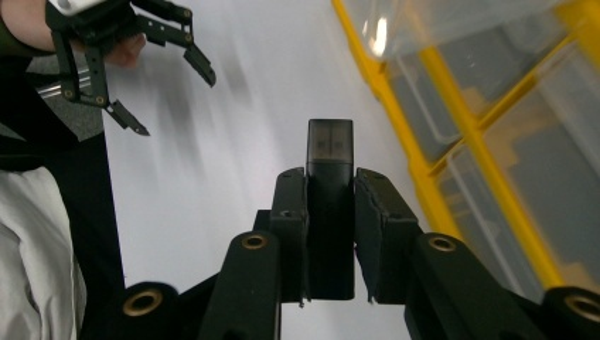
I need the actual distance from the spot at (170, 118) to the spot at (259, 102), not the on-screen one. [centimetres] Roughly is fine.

Somewhere around 11 cm.

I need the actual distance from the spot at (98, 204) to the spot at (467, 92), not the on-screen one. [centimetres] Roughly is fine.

Somewhere around 42 cm.

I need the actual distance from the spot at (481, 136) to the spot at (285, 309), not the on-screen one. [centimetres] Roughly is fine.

Somewhere around 22 cm.

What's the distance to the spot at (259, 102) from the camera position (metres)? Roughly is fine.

It's 0.36 m away.

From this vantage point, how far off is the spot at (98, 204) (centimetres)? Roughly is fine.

I'd say 39 cm.

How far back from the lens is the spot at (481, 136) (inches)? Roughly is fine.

I'd say 8 in.

